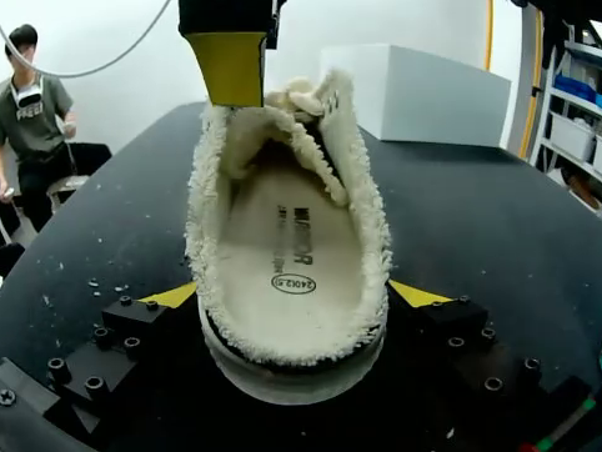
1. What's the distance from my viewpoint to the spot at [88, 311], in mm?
I'd say 105 mm.
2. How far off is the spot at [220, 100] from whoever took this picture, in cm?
Looks like 8.9 cm.
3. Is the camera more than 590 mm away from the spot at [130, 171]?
no
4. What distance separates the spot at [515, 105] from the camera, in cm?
139.2 cm from the camera.
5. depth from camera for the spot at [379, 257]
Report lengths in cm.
Roughly 8.8 cm.
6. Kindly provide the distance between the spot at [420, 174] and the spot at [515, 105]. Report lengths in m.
Estimated: 2.090 m.
